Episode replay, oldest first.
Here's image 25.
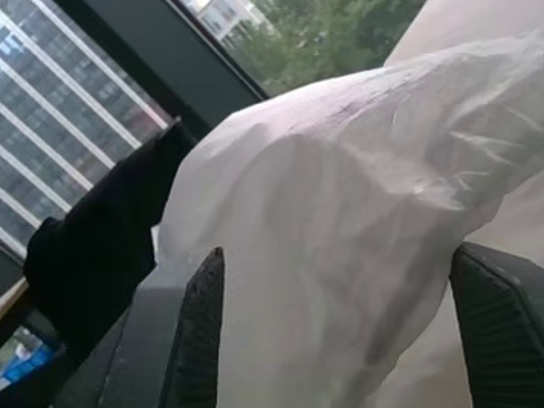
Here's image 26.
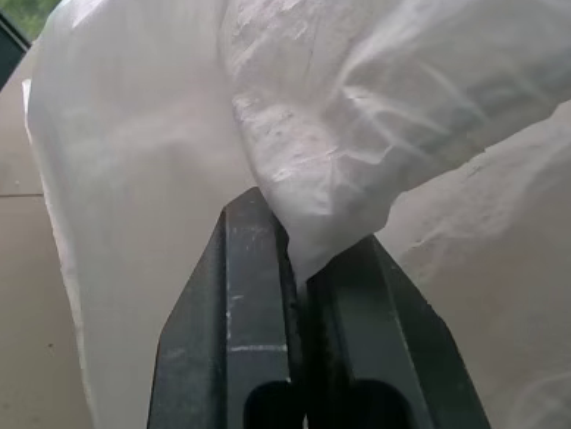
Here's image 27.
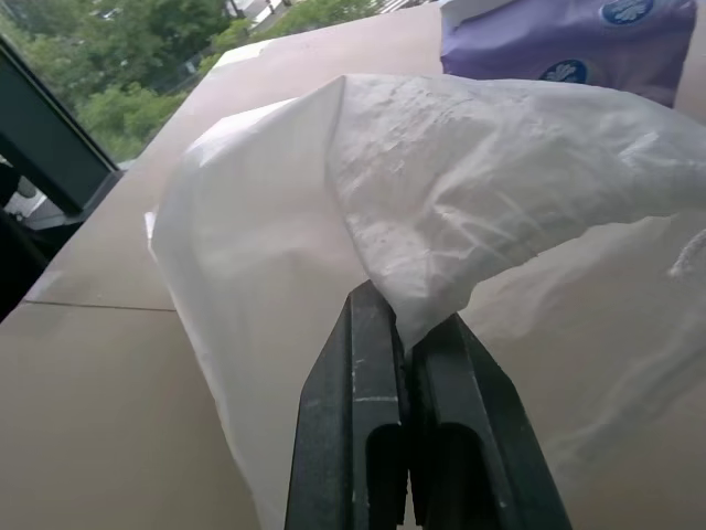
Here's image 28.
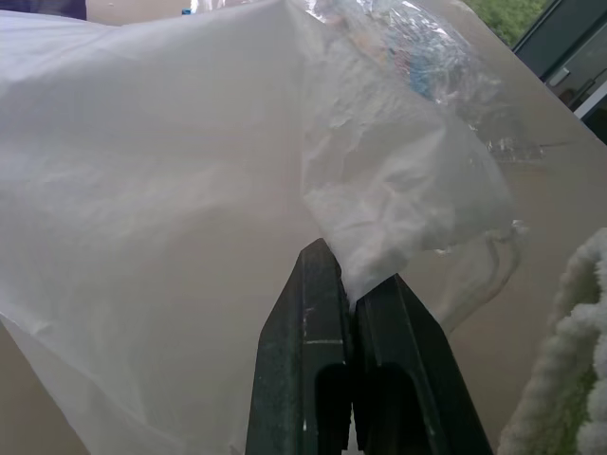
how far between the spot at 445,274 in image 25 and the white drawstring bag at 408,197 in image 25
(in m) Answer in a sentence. Measured in 3D, the distance from the spot at 445,274 in image 25 to the white drawstring bag at 408,197 in image 25 is 0.013 meters.
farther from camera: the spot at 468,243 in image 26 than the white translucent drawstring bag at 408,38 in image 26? Yep
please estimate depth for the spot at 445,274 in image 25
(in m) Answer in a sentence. The distance between the lens and the spot at 445,274 in image 25 is 0.089 meters.
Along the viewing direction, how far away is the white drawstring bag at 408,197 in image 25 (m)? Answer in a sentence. The white drawstring bag at 408,197 in image 25 appears at a camera distance of 0.092 meters.
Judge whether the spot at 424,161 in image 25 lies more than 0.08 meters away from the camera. Yep
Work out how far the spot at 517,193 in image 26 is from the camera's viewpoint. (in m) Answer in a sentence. The depth of the spot at 517,193 in image 26 is 0.166 meters.
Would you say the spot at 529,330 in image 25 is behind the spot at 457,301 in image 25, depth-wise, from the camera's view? Nope
